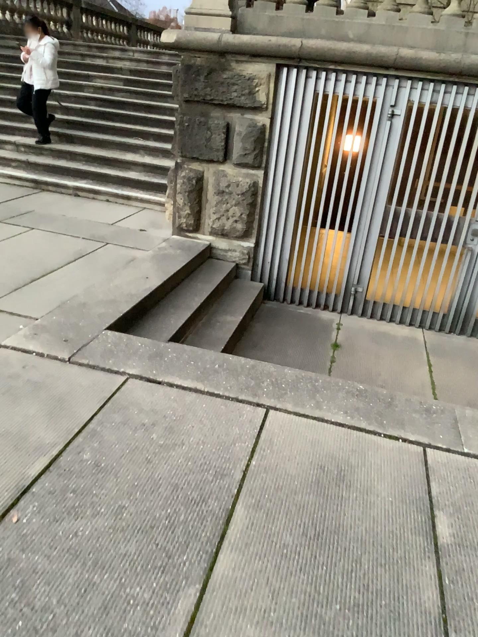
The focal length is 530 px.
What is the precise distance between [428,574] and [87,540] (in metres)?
1.15

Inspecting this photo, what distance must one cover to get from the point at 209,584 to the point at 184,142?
4.08 meters

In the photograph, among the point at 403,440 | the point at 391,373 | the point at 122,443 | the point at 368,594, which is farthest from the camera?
the point at 391,373

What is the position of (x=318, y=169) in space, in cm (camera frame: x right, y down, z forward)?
(73, -128, 476)

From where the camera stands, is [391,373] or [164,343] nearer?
[164,343]

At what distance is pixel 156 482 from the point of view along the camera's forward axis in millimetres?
2051

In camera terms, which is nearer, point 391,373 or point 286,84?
point 391,373

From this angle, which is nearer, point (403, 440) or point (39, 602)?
point (39, 602)

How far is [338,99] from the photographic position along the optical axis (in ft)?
14.9

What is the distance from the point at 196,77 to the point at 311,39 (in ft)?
3.39

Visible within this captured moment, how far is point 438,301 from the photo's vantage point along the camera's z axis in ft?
16.2

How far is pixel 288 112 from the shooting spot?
4664 millimetres

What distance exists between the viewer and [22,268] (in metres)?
4.02

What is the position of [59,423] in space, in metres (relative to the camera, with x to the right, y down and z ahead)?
(-0.79, 0.49, 2.33)

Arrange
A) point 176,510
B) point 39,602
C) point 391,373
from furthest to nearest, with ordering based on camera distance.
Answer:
point 391,373 > point 176,510 > point 39,602

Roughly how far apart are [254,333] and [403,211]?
1.72m

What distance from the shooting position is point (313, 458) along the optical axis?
2.30 meters

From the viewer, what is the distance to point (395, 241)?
190 inches

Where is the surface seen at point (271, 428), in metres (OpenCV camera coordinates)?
(0.16, 0.55, 2.48)

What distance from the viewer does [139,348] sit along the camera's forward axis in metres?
2.99

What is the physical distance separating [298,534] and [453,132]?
374 cm

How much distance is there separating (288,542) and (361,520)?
319 mm

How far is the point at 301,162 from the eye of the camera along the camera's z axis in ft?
15.7
